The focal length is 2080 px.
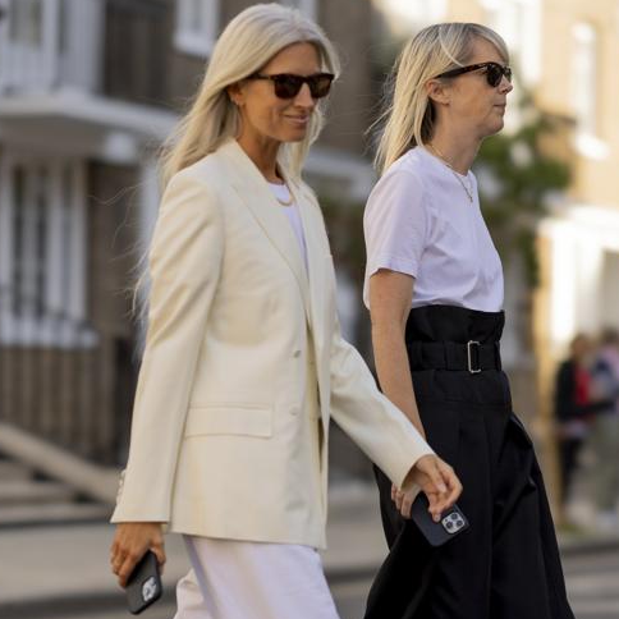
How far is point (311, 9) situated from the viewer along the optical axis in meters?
23.6

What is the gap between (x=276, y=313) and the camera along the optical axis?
14.1 ft

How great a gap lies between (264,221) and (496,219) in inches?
651

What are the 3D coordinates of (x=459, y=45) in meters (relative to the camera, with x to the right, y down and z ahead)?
(0.36, -0.62, 4.91)

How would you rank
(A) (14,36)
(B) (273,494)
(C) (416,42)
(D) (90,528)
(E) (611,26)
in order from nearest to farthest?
(B) (273,494), (C) (416,42), (D) (90,528), (A) (14,36), (E) (611,26)

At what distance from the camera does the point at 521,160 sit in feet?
67.2

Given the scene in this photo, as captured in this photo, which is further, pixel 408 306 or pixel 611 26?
pixel 611 26

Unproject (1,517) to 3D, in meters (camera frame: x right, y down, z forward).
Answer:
(-2.27, 1.53, 15.29)

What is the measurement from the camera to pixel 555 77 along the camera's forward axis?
28986 millimetres

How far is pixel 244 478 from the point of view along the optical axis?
4234 mm

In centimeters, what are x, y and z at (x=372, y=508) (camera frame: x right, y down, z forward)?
(61, 191, 1996)

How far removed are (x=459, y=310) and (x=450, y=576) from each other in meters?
0.63

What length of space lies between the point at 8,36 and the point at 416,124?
14.4m

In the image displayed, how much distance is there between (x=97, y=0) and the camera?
19256 mm

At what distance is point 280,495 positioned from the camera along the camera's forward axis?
4.24m

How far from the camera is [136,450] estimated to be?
425cm

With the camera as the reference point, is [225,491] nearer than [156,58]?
Yes

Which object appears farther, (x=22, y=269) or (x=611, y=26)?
(x=611, y=26)

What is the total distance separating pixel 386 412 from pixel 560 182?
16407mm

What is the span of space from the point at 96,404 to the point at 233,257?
1458 cm

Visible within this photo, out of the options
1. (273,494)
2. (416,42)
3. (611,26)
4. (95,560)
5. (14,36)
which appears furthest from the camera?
(611,26)

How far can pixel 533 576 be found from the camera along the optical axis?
4.78 metres

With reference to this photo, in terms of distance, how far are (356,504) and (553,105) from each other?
10.5 m
